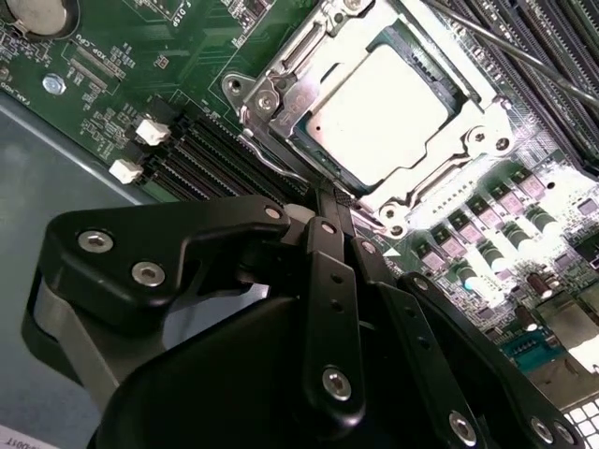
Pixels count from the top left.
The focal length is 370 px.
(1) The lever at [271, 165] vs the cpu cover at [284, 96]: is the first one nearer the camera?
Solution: no
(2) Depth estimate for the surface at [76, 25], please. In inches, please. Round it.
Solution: 5 inches
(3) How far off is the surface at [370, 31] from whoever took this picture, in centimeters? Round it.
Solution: 12 centimeters
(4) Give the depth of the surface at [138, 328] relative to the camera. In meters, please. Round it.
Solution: 0.07 meters
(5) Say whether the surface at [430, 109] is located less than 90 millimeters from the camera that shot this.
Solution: no
